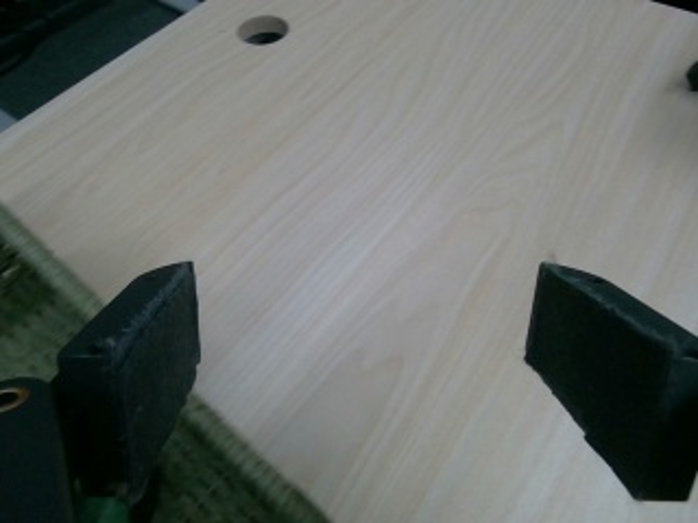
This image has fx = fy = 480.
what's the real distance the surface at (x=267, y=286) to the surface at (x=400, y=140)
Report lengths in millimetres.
159
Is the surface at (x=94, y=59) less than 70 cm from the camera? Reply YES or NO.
NO
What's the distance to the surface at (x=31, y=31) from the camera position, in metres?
1.558
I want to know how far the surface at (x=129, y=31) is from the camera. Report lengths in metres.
1.587
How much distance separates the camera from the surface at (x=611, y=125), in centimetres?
38.1
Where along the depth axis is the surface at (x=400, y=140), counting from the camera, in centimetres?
36.9
